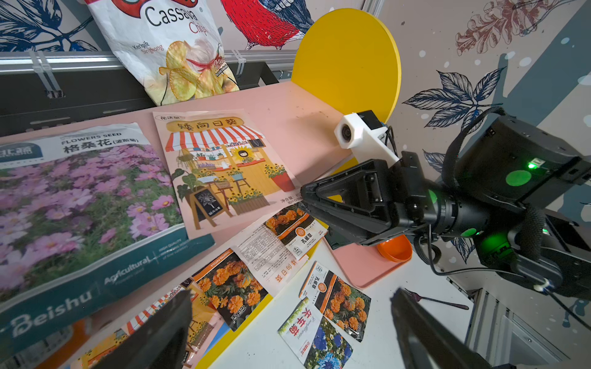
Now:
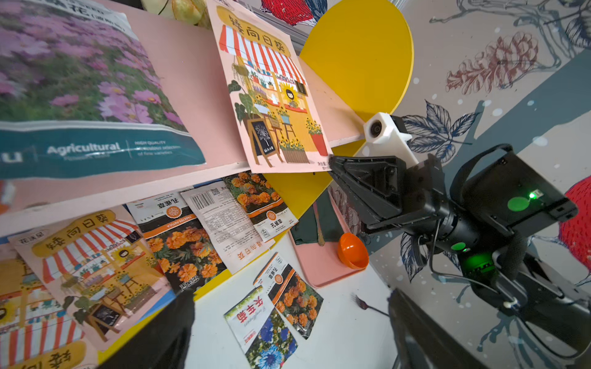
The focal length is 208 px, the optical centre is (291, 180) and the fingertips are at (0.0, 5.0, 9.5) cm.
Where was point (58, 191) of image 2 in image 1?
[117, 309]
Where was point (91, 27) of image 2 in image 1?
[114, 155]
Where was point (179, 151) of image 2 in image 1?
[193, 242]
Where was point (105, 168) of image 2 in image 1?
[143, 280]
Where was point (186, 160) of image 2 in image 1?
[200, 247]
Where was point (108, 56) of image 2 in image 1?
[130, 178]
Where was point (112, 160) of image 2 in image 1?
[146, 272]
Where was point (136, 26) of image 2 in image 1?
[146, 128]
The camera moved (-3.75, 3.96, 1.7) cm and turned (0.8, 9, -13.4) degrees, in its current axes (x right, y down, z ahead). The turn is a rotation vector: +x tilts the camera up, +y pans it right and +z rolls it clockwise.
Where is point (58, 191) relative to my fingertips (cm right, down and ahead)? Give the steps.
Same point in image 1: (117, 309)
Lens distortion: small, but non-square pixels can throw off triangulation
Depth by eye ~ 8.2 cm
Right of the camera = (x - centre x) * depth / focal length = (58 - 291) * 8.2 / 208 = -9.2 cm
Down from the camera = (y - centre y) * depth / focal length = (191 - 180) * 8.2 / 208 = 0.4 cm
From the fingertips = (right, down, depth) - fingertips = (-9.2, 0.4, 8.2) - (0.0, 5.0, 9.5) = (-9.2, -4.6, -1.3) cm
Between the fingers? no
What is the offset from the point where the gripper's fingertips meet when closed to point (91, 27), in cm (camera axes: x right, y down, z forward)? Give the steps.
Same point in image 1: (114, 155)
Lens distortion: small, but non-square pixels can throw off triangulation
Depth by eye ~ 13.9 cm
Right of the camera ~ -13.5 cm
Down from the camera ~ -9.6 cm
From the fingertips = (right, down, depth) - fingertips = (-13.5, -9.6, 13.9) - (0.0, 5.0, 9.5) = (-13.5, -14.6, 4.4) cm
Between the fingers? no
